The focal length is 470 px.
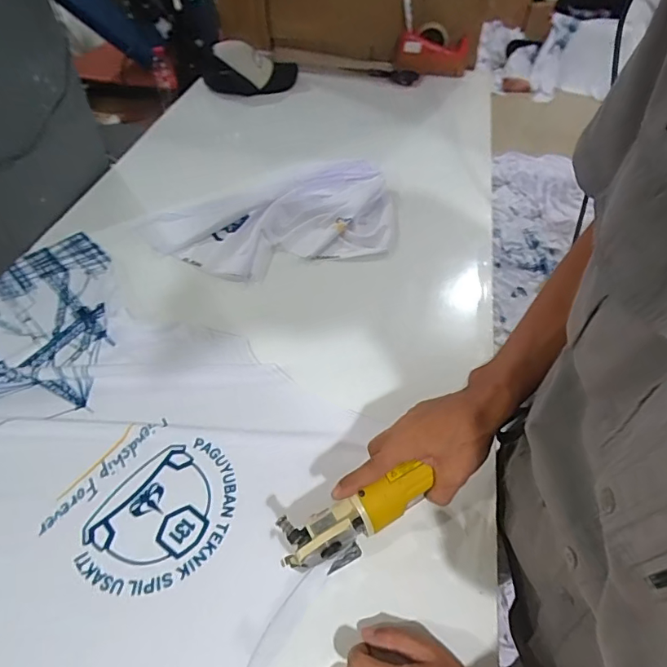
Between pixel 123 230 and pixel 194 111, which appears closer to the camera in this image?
pixel 123 230

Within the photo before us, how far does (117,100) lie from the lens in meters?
1.49

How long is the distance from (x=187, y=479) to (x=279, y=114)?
1.03 meters

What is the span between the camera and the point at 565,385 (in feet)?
1.18

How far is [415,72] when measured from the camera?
127.3 cm

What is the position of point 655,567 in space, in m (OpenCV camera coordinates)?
(0.173, 0.126, 0.252)

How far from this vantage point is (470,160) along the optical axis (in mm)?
1284

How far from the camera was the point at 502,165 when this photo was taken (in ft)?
7.55

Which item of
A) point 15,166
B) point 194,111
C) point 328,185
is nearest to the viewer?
point 15,166

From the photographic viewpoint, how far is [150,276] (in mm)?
760

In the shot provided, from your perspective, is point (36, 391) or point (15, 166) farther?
point (15, 166)

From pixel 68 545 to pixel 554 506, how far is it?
0.48 metres

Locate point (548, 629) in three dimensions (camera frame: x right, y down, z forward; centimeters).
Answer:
(19.5, 26.9, 42.6)

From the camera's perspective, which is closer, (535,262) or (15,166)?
(15,166)

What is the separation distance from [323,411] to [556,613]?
323 mm

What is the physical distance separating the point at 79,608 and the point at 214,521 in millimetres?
145

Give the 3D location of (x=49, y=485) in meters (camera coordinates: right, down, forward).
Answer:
(-0.326, 0.174, 0.537)

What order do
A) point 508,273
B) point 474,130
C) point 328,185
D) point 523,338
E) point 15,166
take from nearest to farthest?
point 523,338
point 15,166
point 328,185
point 474,130
point 508,273

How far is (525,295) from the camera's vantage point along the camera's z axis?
183.3 cm

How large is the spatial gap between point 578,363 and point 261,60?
121.0cm

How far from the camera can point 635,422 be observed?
0.27 metres

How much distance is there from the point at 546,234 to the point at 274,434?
1.84 meters

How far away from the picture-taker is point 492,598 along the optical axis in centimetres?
47.8
